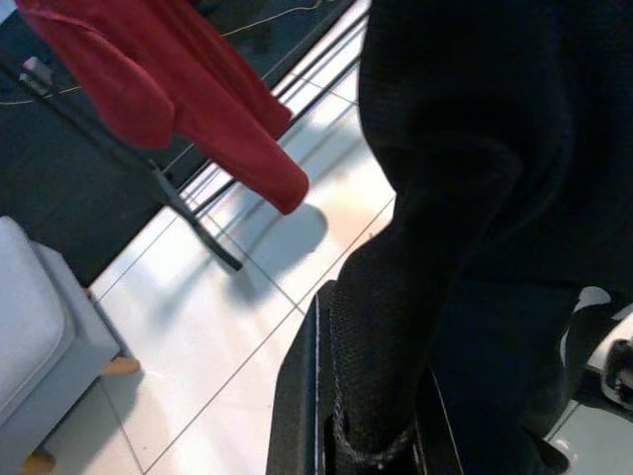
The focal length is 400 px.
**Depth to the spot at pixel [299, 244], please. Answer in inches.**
approx. 42.2 in

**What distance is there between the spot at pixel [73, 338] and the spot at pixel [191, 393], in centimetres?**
approx. 30.6 cm

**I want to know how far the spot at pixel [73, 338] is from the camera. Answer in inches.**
approx. 33.5 in

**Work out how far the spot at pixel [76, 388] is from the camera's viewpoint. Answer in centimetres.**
approx. 92.2 cm

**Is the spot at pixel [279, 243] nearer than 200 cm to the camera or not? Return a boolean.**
true

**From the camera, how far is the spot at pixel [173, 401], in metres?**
approx. 1.007 m

